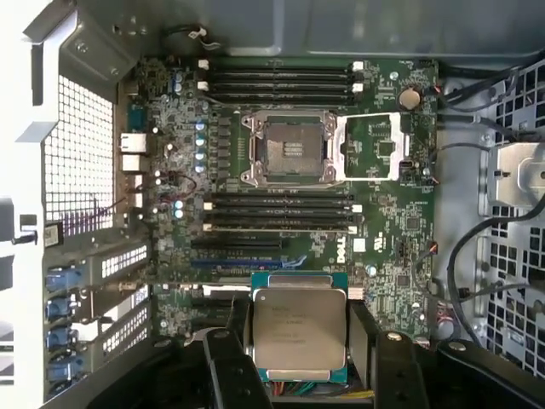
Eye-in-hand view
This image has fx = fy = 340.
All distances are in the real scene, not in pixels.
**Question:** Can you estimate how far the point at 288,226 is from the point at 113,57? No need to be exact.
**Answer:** Just about 21 cm.

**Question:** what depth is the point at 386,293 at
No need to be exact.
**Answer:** 34 cm, roughly.

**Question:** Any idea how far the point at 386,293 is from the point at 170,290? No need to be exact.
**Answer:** Around 22 cm, point to point.

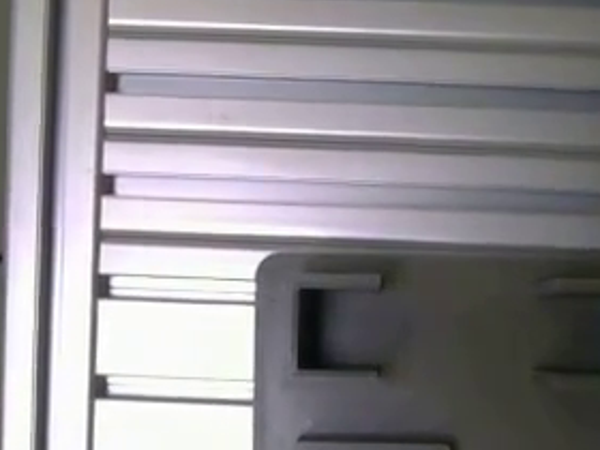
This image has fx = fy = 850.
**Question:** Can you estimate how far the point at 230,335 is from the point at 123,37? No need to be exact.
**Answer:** Just about 12 cm.

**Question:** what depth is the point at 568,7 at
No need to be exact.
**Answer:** 34 cm, roughly.

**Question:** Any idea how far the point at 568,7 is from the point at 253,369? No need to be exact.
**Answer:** Around 19 cm, point to point.

